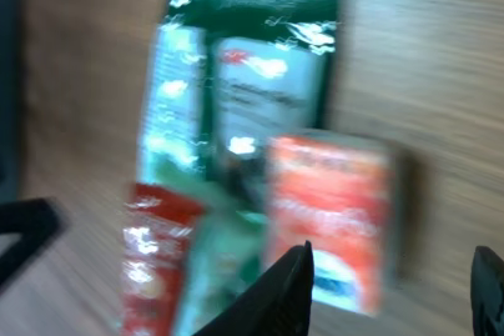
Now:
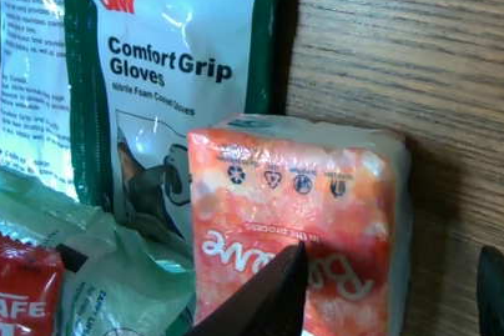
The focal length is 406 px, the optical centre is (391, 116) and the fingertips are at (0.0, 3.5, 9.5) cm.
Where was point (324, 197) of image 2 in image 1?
[350, 175]
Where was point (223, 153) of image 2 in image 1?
[294, 149]
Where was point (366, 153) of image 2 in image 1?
[378, 152]
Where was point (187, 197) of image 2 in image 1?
[270, 174]
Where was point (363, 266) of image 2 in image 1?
[371, 216]
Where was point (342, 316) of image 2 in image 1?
[357, 245]
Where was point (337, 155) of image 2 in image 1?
[358, 153]
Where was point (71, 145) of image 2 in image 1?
[197, 142]
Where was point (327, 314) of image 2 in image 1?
[348, 244]
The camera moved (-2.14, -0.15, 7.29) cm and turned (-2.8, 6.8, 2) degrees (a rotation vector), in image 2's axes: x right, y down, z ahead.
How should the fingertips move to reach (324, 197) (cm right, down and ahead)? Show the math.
Same point in image 1: (350, 175)
Lens distortion: small
With the camera's turn undone = (350, 175) rotated by (2.8, -6.8, -2) degrees = (303, 158)
Disparity in y = 158 − 197 = -39 px
Pixels from centre = 158 − 116 = 42 px
Depth = (focal length × move down − pixels from centre × move ahead) / disparity = (406 × (-0.15) − 42 × 7.29) / (-39) = (-60.9 − 306.18) / (-39) = -367.08 / (-39) = 9.4 cm
Right of the camera = (x − centre x) × depth / focal length = (324 − 391) × 9.4 / 406 = -1.6 cm
Down from the camera = (y − centre y) × depth / focal length = (197 − 116) × 9.4 / 406 = 1.9 cm
Offset = (right, down, depth) − fingertips = (-1.6, 1.9, 9.4) − (0.0, 3.5, 9.5) = (-1.6, -1.6, -0.1) cm
Would closing now pinch that exact spot? maybe
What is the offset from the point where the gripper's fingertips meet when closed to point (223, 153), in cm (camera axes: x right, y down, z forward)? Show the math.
Same point in image 1: (294, 149)
Lens distortion: small
With the camera's turn undone = (294, 149) rotated by (2.8, -6.8, -2) degrees = (243, 134)
Disparity in x = 243 − 223 = 20 px
Pixels from centre = 243 − 391 = -148 px
Depth = (focal length × move right − pixels from centre × move ahead) / disparity = (406 × (-2.14) − (-148) × 7.29) / 20 = (-868.84 − (-1078.92)) / 20 = 210.08 / 20 = 10.5 cm
Right of the camera = (x − centre x) × depth / focal length = (223 − 391) × 10.5 / 406 = -4.3 cm
Down from the camera = (y − centre y) × depth / focal length = (153 − 116) × 10.5 / 406 = 1.0 cm
Offset = (right, down, depth) − fingertips = (-4.3, 1.0, 10.5) − (0.0, 3.5, 9.5) = (-4.3, -2.5, 1.0) cm
Would closing now pinch that exact spot? no
